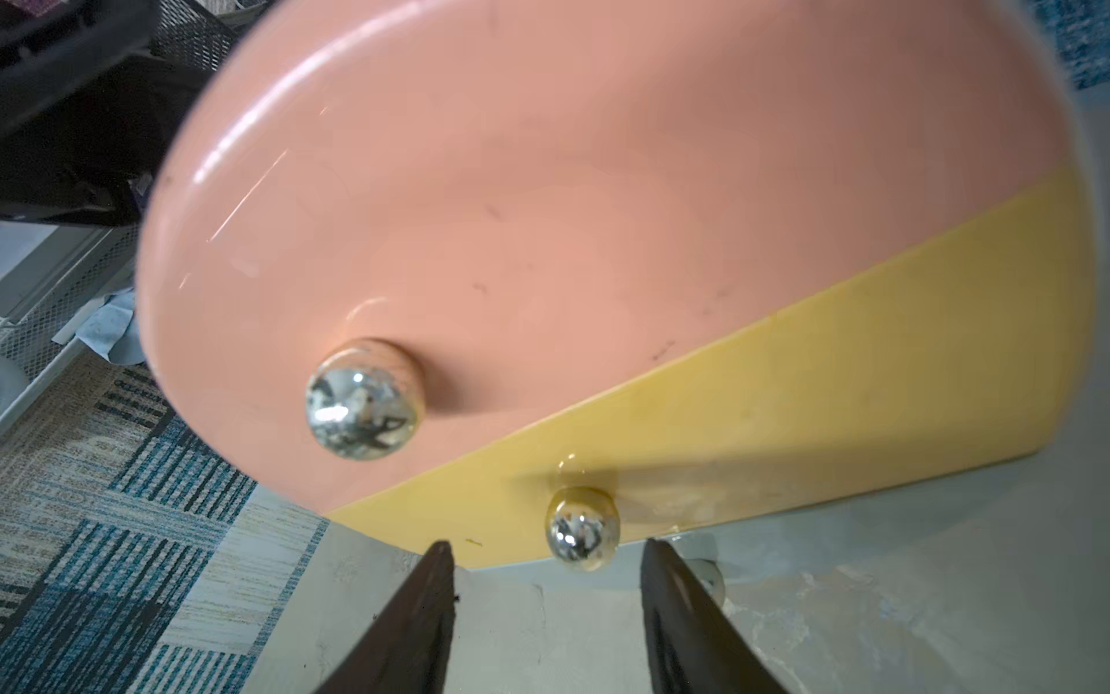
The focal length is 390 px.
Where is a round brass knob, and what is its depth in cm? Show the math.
Position in the image: (595, 541)
Edge pixels: (546, 529), (619, 529)
Span in pixels = 619 - 546 = 73 px
Real span ≈ 2.1 cm
Depth = focal length × real span / span in pixels = 390 × 2.1 / 73 = 11.2 cm
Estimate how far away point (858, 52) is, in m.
0.041
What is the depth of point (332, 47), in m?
0.044
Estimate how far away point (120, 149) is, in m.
0.179
